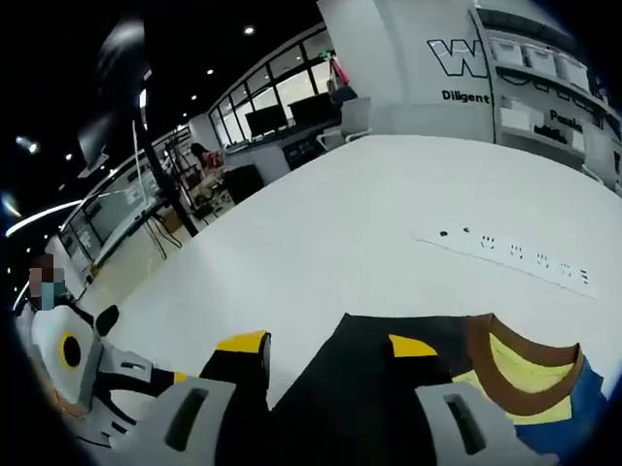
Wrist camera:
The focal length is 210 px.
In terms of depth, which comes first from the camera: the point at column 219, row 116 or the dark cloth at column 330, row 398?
The nearer one is the dark cloth at column 330, row 398.

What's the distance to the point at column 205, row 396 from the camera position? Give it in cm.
It's about 4.7 cm away.

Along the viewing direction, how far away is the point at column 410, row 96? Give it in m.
Its depth is about 1.612 m.

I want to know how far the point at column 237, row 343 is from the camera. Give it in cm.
Depth: 8.6 cm.

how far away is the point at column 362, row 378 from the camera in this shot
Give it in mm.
The camera is 124 mm from the point at column 362, row 378.

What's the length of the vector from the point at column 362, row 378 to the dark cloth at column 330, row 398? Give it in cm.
About 2.8 cm apart.

